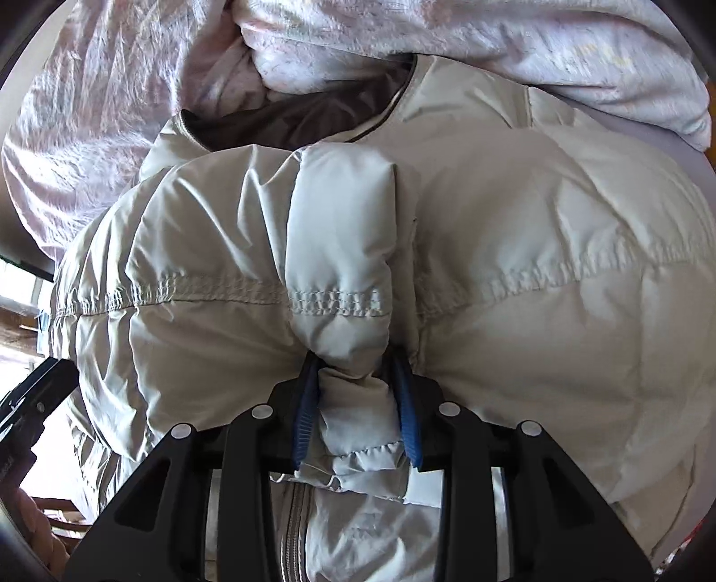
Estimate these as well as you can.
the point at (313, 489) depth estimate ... 11.0 centimeters
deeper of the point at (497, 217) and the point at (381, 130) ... the point at (381, 130)
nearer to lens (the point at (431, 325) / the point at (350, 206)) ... the point at (350, 206)
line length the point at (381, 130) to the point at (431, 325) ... 14.0 centimeters
